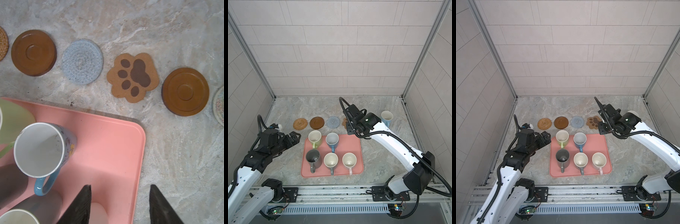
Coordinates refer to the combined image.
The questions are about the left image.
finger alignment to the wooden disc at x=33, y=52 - 207 millimeters left; 89 millimeters up
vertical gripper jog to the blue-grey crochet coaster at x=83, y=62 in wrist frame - 68 millimeters up
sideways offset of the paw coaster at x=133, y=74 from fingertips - 44 millimeters right
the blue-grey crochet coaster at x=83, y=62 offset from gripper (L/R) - 81 millimeters left
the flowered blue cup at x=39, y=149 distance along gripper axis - 139 millimeters
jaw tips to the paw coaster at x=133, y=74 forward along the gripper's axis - 263 millimeters
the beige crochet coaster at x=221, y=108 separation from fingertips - 338 millimeters
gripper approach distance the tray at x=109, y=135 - 196 millimeters
